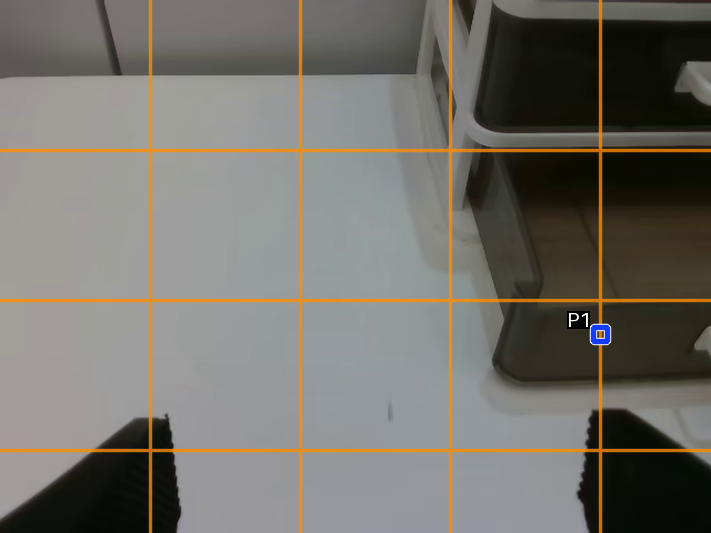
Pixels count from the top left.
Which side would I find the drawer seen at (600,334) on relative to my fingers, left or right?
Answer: Should be right.
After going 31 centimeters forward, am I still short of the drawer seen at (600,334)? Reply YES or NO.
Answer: NO
